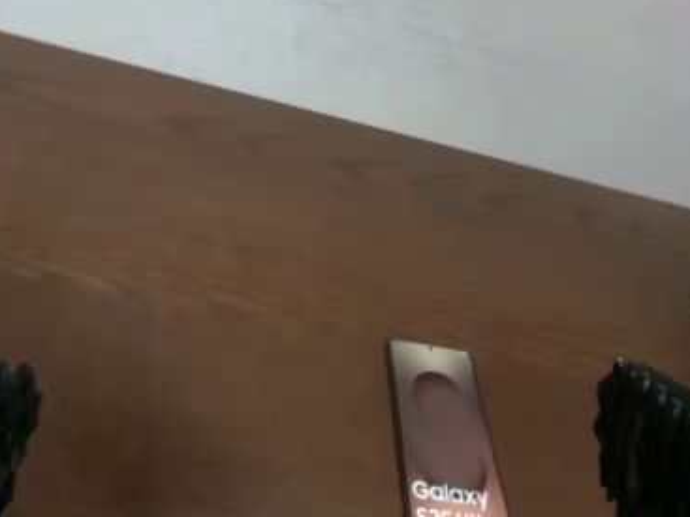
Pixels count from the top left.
From the current fingertip position, the phone is reached by moving 10 cm right, 31 cm down and 26 cm forward.
